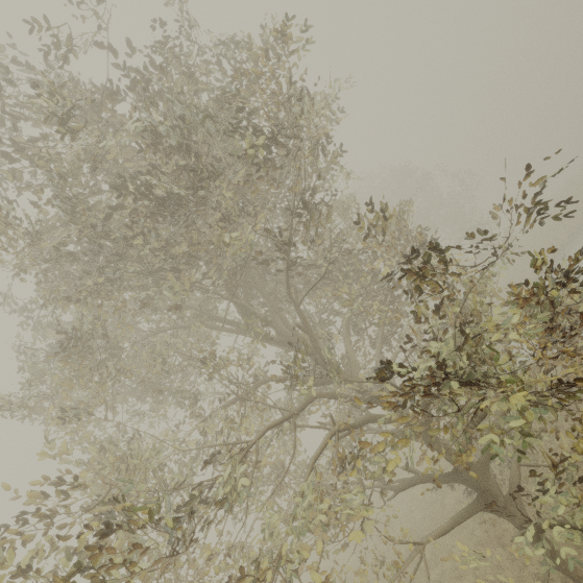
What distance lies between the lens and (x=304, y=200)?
5.12 metres

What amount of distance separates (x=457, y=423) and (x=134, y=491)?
4559mm

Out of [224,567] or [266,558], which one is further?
[224,567]

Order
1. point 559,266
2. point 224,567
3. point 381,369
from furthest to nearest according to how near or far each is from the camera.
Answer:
point 224,567 → point 559,266 → point 381,369

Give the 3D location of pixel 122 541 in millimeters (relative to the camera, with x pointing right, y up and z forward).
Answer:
(-1945, -2877, 3733)

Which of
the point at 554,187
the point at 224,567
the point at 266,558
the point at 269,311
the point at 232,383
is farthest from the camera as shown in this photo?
the point at 554,187

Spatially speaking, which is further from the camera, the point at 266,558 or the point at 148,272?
the point at 148,272

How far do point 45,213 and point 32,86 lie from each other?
2.43 meters

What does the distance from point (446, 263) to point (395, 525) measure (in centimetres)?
1657

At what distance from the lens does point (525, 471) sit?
35.9 ft

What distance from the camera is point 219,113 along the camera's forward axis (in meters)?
5.59

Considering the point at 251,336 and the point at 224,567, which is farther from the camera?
the point at 251,336

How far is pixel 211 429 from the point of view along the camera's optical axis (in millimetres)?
6806

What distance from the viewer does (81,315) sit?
21.2ft

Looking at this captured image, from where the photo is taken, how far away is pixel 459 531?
11.3m

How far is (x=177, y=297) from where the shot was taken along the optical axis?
577 centimetres

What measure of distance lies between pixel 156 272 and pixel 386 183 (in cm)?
3034

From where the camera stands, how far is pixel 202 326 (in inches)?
286

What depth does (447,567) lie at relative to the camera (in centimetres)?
1044

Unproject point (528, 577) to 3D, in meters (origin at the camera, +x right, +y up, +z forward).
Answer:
(5.63, -6.81, 7.93)
